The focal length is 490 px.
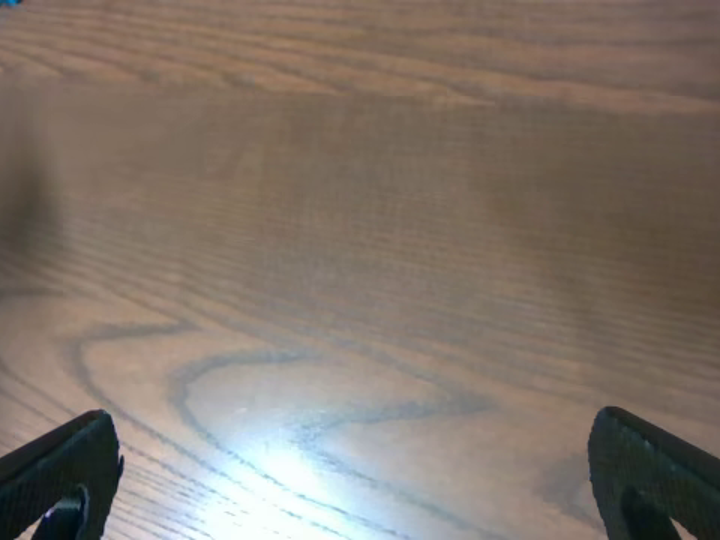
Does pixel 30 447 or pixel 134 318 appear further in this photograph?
pixel 134 318

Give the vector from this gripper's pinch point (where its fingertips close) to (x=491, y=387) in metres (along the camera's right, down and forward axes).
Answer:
(0.076, 0.031, 0.179)

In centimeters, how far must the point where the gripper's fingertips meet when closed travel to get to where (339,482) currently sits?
20.8

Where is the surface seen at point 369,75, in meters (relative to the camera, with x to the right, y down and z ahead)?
(0.007, -0.136, 0.339)

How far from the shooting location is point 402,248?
305mm

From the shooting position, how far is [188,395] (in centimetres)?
32.0

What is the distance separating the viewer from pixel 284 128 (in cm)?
34.7

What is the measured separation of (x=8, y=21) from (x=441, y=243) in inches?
18.66

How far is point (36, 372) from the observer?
0.355 metres

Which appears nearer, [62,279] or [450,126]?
[450,126]

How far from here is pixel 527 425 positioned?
0.868ft

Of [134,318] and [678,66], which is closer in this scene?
[678,66]

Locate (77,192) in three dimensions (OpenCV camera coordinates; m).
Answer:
(-0.228, -0.062, 0.383)

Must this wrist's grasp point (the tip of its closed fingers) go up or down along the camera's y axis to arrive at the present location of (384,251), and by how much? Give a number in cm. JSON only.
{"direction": "up", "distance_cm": 4.6}

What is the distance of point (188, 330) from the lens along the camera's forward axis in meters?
0.330

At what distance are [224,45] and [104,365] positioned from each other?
0.850 feet

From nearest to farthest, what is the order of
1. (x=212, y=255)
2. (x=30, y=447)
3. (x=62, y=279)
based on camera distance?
(x=30, y=447)
(x=212, y=255)
(x=62, y=279)

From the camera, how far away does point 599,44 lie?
0.991 feet

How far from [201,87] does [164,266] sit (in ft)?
0.471

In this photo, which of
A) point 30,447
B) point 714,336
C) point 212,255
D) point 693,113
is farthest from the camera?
point 212,255

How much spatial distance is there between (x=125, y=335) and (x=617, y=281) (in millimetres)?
320

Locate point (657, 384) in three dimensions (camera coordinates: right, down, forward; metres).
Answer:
(0.153, 0.059, 0.254)

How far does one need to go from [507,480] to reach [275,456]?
135 mm

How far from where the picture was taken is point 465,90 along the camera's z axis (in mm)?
318

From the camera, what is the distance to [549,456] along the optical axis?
258 mm

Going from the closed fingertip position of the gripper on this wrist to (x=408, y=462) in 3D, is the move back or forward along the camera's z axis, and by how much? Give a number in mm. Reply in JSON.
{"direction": "forward", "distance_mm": 181}

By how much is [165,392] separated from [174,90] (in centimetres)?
23.3
